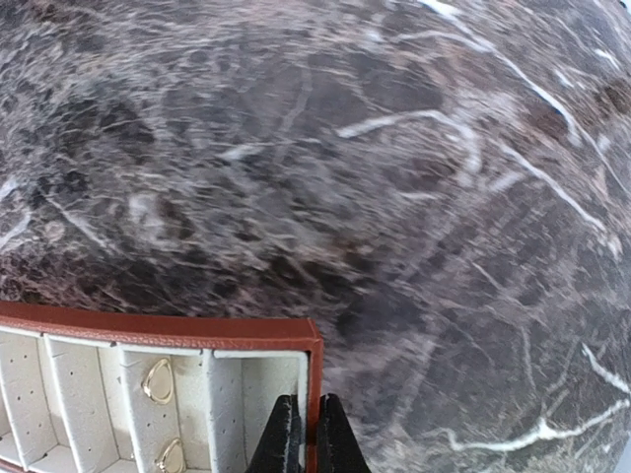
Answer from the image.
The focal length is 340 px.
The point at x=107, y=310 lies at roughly 0.099m from the camera.
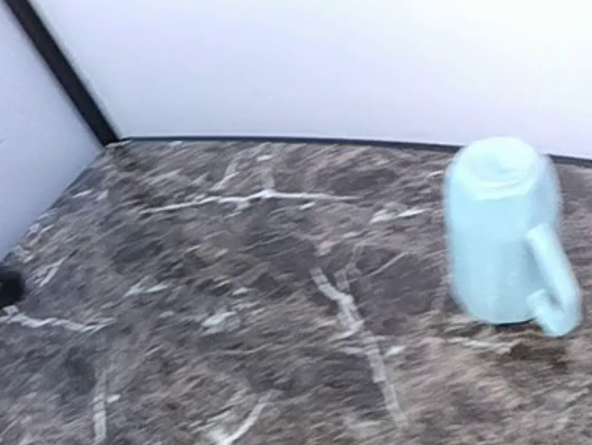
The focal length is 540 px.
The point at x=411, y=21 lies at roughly 0.466m from the camera.
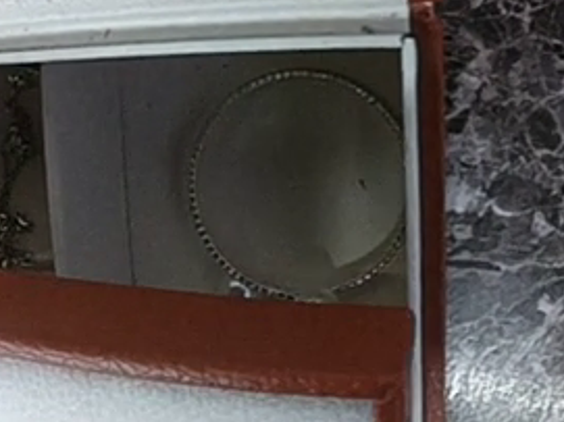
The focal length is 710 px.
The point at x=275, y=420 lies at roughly 0.083m from the camera.
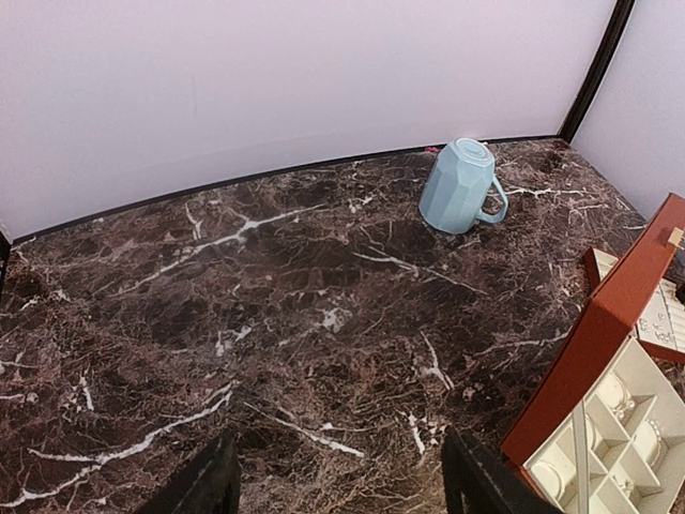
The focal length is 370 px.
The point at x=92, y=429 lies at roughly 0.268m from the camera.
